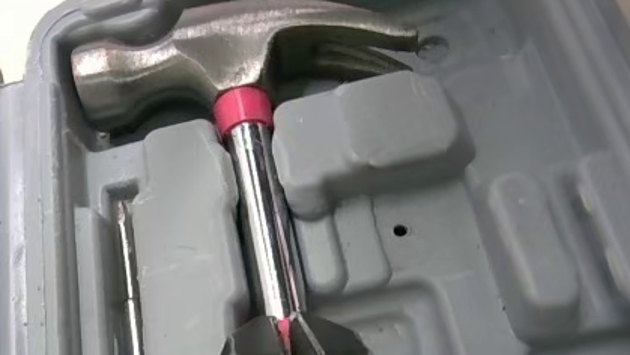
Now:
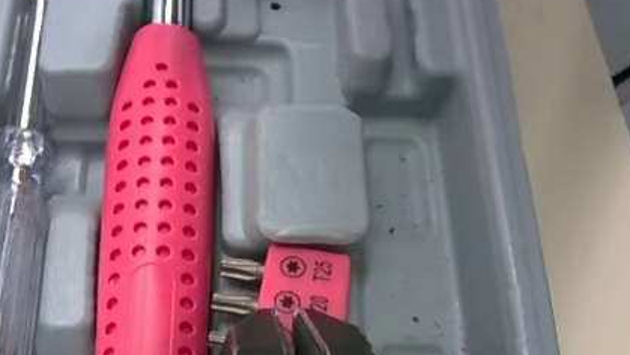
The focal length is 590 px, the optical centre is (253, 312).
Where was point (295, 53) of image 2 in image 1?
[442, 290]
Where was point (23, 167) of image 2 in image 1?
out of view
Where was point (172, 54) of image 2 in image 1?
out of view
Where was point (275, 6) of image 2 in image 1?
[400, 231]
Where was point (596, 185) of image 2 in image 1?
out of view
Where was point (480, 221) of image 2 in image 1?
out of view
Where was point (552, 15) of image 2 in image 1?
out of view
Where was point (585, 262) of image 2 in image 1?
out of view
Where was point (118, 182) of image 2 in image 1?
out of view
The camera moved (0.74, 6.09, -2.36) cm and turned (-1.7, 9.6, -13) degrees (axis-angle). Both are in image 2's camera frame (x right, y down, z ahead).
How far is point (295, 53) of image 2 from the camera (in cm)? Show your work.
In image 1: (442, 290)
Lens distortion: small
Corrected for the turn = (442, 290) rotated by (1.7, -9.6, 13) degrees = (341, 304)
Disparity in y = 304 - 53 = 251 px
Pixels from centre = 304 - 312 = -8 px
Depth = (focal length * move down - pixels from centre * move ahead) / disparity = (590 * 6.09 - (-8) * (-2.36)) / 251 = (3593.1 - 18.88) / 251 = 3574.22 / 251 = 14.2 cm
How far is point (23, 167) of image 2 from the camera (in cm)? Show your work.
In image 1: out of view, so can't triangulate
Depth by eye: about 12.0 cm
